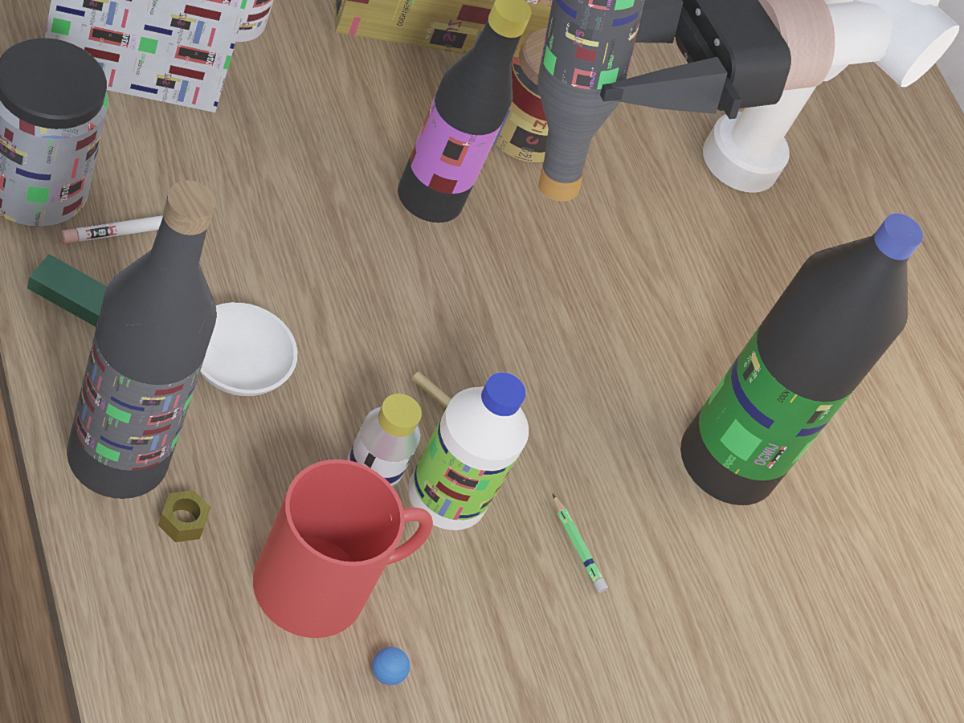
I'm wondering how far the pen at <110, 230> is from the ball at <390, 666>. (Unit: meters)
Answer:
0.43 m
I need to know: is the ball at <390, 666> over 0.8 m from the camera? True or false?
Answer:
true
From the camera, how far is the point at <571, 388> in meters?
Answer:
1.58 m
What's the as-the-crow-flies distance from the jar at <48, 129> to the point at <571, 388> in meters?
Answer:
0.47 m
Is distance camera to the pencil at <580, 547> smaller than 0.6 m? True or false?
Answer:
false
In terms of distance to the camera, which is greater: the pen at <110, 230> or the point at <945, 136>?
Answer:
the point at <945, 136>
